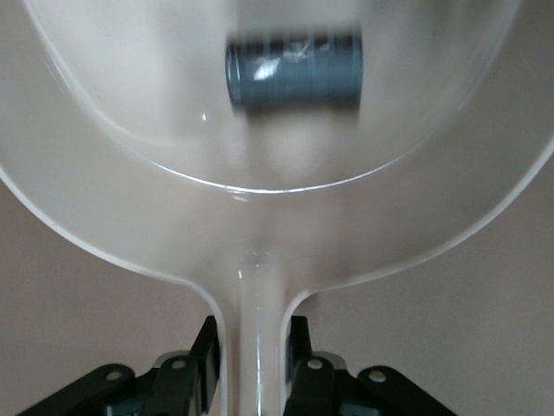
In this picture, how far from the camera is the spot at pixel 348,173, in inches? about 6.7 inches
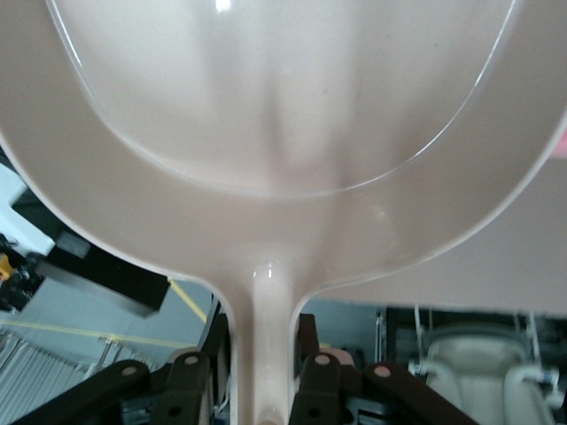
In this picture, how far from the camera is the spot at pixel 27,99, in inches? about 5.1 inches
